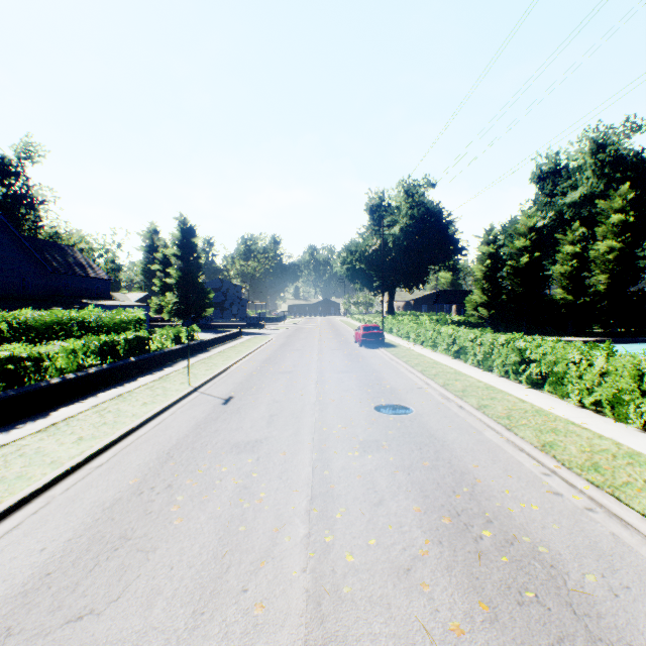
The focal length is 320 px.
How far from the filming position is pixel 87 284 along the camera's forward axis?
3903 cm

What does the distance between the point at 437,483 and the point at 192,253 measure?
46317 mm

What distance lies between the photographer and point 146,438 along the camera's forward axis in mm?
7430

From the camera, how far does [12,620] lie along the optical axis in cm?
309

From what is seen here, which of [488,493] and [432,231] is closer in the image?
[488,493]

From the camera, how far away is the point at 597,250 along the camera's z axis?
125 feet

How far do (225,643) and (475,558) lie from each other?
2.84 m

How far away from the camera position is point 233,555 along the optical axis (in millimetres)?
3877

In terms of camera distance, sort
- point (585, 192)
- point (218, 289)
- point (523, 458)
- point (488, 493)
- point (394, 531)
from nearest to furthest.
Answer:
point (394, 531), point (488, 493), point (523, 458), point (585, 192), point (218, 289)

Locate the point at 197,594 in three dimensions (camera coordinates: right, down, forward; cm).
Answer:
(-131, 282, 336)

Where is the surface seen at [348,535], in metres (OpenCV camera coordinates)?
(0.34, 2.77, 4.21)

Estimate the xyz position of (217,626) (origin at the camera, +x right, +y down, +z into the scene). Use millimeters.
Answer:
(-985, 2832, 3016)

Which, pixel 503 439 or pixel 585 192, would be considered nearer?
pixel 503 439

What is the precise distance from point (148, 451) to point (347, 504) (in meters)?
4.42

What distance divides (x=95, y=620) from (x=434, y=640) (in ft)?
10.4

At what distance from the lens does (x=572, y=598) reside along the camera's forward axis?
3.30 meters

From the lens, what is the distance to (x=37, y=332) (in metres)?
16.3

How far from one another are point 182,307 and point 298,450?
4390 cm

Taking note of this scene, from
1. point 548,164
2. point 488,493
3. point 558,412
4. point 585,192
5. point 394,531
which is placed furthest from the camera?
point 548,164

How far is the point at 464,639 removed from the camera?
289 cm

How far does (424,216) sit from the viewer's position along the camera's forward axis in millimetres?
53750

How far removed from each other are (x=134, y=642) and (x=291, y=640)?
1391mm

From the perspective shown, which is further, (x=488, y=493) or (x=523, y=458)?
(x=523, y=458)
